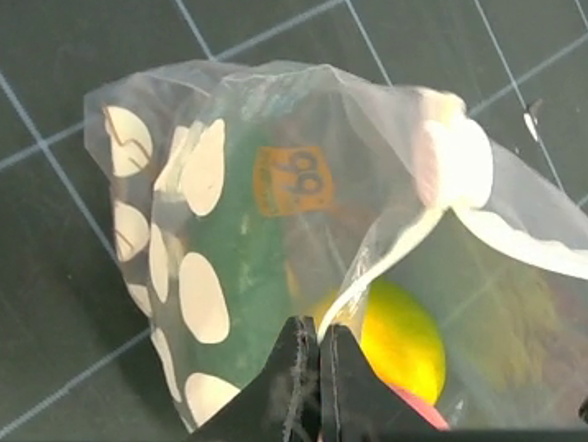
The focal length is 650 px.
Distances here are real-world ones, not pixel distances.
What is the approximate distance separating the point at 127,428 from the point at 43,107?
16.7cm

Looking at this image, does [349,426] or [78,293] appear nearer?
[349,426]

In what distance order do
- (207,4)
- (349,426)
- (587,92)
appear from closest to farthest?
(349,426)
(207,4)
(587,92)

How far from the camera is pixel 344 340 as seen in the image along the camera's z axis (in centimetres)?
12.4

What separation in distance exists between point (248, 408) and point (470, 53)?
0.416 metres

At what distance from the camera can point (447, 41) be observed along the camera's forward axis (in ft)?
1.476

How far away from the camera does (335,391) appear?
0.317 feet

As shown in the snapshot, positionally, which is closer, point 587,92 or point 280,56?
point 280,56

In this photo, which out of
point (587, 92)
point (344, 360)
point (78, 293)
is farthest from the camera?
point (587, 92)

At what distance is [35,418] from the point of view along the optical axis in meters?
0.314

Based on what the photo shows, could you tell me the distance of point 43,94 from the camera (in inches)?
13.02

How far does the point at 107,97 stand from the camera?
33.8cm

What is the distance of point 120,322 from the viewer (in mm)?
336

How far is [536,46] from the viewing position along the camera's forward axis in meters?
0.489

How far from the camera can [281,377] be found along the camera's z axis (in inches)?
4.08

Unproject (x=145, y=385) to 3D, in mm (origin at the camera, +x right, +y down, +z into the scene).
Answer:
(-77, 86, 338)

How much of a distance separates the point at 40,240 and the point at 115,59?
0.335 feet

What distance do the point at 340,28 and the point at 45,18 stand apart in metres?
0.173

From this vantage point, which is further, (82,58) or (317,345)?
(82,58)

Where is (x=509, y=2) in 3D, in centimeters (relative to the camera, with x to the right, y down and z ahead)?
(16.2, -16.3, 48.0)

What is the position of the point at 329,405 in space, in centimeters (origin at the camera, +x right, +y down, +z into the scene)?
(0.5, 2.7, 9.2)

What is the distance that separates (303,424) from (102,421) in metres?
0.271
